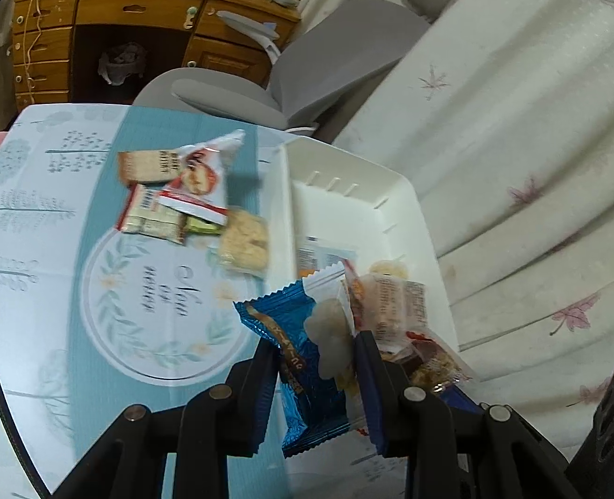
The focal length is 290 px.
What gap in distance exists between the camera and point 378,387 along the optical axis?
77mm

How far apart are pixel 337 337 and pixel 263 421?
0.143 feet

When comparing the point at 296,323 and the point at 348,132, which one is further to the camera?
the point at 348,132

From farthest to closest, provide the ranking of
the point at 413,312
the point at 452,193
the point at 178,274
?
the point at 452,193 > the point at 413,312 > the point at 178,274

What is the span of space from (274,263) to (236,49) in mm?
946

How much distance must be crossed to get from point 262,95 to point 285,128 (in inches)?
18.25

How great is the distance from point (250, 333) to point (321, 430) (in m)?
0.222

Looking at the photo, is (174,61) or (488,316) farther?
(174,61)

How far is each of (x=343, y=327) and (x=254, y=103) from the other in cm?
49.4

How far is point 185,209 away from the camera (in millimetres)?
309

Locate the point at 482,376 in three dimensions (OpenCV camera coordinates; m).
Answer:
(0.221, 0.156, 0.287)

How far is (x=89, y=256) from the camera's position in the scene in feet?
0.825

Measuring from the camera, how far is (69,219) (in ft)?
0.830

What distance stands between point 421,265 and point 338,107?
0.454m

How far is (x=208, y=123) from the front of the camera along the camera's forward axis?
422 mm

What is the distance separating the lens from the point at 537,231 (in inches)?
9.83

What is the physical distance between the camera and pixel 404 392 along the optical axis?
0.071m

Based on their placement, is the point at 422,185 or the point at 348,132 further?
the point at 348,132

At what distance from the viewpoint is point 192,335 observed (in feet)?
0.903

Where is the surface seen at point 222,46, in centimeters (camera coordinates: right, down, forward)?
(-30.8, -74.0, 82.3)

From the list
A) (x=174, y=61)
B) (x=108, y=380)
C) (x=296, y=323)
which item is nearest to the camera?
(x=296, y=323)

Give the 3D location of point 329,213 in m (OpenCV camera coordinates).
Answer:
(0.035, -0.058, 0.456)

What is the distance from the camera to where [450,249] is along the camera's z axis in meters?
0.382
